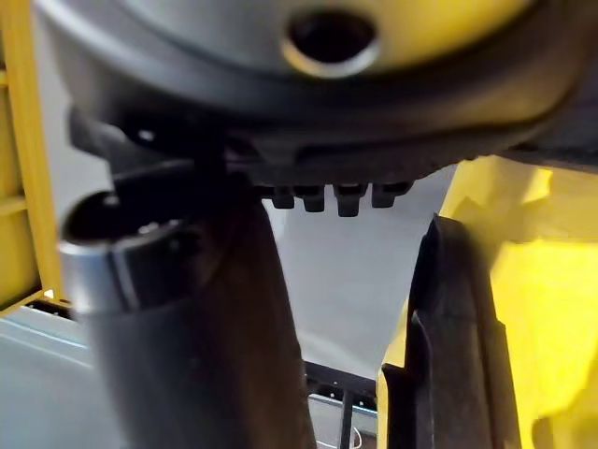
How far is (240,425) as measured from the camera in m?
0.063

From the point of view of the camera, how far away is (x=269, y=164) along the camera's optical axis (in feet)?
0.216

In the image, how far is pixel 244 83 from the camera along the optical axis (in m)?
0.050

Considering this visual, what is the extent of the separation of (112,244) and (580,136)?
5.68 inches

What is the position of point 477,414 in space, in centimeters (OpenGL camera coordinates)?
(8.9, -9.5, -14.4)

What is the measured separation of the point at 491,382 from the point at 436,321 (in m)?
0.040

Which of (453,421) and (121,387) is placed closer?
(121,387)

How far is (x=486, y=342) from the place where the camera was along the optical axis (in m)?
0.165

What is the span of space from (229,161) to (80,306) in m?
0.039

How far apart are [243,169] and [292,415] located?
0.064m

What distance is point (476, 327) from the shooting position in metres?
0.171

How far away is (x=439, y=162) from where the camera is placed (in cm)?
6.9

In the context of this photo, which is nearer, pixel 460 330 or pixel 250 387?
pixel 250 387

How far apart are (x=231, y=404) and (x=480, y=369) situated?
153 mm

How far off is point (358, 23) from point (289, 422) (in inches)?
3.50

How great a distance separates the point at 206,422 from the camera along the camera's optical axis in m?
0.060

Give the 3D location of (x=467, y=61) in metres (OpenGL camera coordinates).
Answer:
(0.029, 0.030, -0.050)

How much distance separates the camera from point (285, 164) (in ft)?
0.218

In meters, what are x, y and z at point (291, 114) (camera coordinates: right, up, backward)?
(-0.002, 0.022, -0.054)

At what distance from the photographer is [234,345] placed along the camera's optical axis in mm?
61
